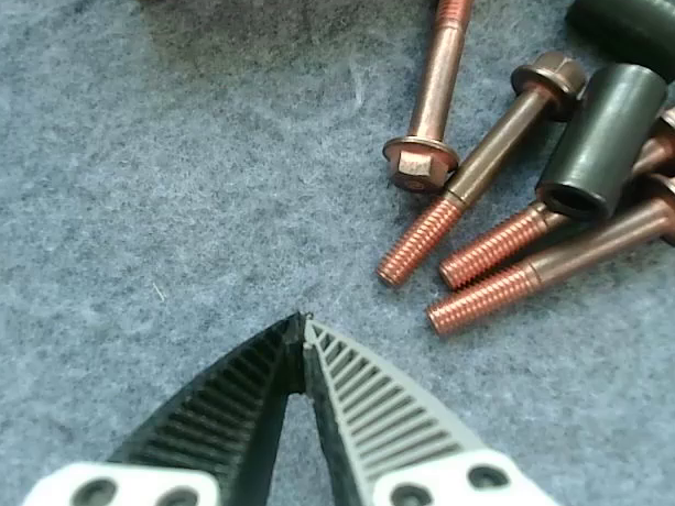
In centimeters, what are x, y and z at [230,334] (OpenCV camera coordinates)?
(-3.8, 2.9, 17.8)

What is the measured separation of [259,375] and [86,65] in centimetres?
15.9

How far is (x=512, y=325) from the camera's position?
0.577ft

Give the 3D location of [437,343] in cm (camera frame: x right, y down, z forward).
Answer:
(3.5, 3.2, 17.6)

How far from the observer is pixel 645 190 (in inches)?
6.49

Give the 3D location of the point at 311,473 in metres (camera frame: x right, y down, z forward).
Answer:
(-0.009, 0.076, 0.173)

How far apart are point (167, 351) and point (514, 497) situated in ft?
0.445

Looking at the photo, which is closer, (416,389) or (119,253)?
(416,389)

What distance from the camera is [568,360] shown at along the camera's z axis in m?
0.173

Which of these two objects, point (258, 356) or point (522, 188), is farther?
point (522, 188)

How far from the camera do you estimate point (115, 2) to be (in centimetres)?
20.2

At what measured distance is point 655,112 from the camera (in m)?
0.153

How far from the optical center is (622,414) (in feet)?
0.554

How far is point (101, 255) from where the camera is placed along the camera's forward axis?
18.5 cm

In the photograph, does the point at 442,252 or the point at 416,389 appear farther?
the point at 442,252

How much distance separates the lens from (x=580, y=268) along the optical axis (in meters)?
0.164

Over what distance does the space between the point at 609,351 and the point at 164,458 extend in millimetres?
151

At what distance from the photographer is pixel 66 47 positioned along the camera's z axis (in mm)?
200

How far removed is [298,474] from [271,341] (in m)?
0.073

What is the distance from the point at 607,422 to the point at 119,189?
0.633ft
